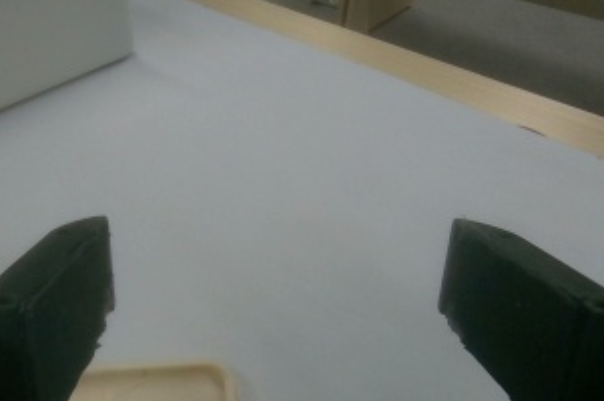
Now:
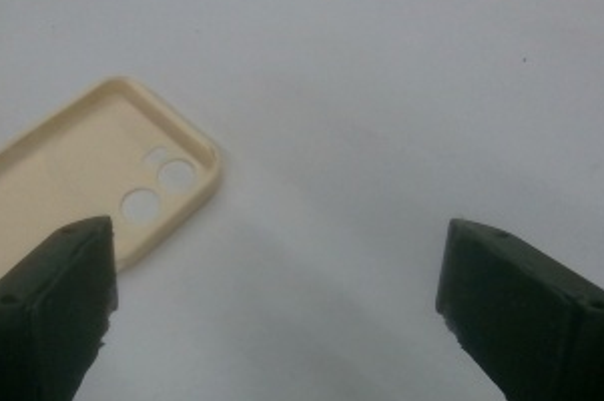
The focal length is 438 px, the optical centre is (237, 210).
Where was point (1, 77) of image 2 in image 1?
[28, 240]
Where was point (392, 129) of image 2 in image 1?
[369, 307]
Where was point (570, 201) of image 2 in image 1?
hidden
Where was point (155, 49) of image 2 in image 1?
[165, 223]
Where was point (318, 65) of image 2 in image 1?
[304, 245]
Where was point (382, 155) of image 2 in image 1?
[361, 332]
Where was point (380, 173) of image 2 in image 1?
[359, 349]
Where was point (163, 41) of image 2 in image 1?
[172, 217]
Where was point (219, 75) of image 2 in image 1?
[219, 250]
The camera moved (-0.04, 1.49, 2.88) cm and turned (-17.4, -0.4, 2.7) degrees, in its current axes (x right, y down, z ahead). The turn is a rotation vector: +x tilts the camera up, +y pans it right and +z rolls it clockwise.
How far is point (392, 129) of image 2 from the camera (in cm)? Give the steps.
Same point in image 1: (369, 307)
Lens distortion: small
Without the rotation = (369, 307) rotated by (17.4, 0.4, -2.7) degrees = (371, 166)
Parallax in y = 166 − 129 = 37 px
Pixels from centre = 166 − 210 = -44 px
Depth = (focal length × move down − pixels from centre × move ahead) ÷ parallax = (438 × 1.49 − (-44) × 2.88) ÷ 37 = (652.62 − (-126.72)) ÷ 37 = 779.34 ÷ 37 = 21.1 cm
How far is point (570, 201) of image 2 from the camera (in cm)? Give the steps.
Same point in image 1: hidden, so can't triangulate
Depth by eye ≈ 18.0 cm
